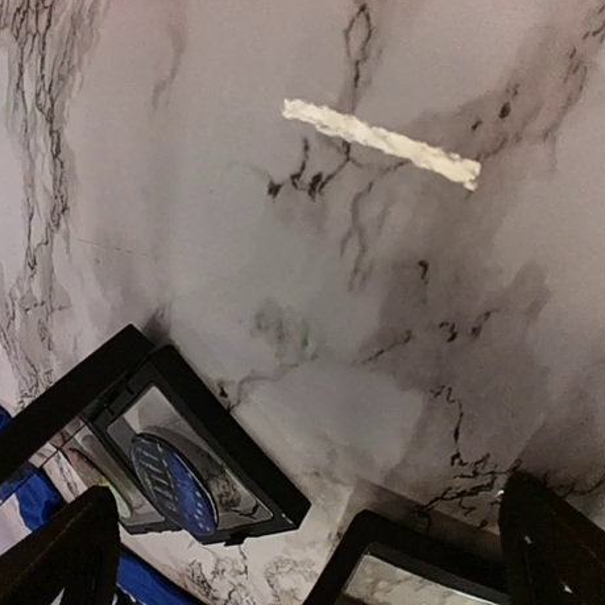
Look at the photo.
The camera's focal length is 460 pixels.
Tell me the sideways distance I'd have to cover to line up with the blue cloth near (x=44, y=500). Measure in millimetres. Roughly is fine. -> 223mm to the left
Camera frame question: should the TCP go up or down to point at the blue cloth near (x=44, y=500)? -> down
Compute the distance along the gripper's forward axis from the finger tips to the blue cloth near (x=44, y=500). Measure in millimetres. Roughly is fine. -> 143mm
